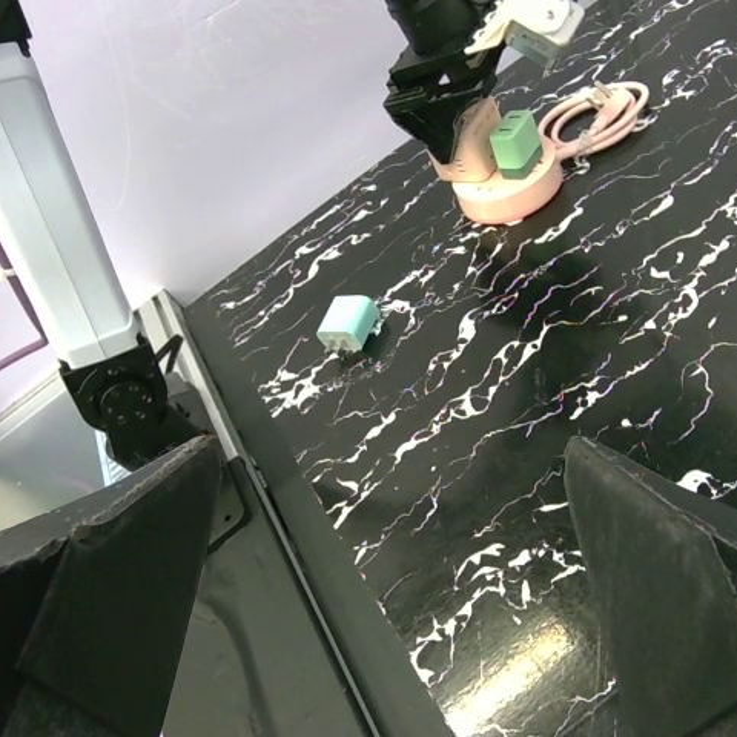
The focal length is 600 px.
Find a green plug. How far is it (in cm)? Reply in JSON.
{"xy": [516, 138], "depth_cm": 51.3}
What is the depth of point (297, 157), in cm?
74.4
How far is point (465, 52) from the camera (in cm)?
43.6
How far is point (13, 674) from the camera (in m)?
0.071
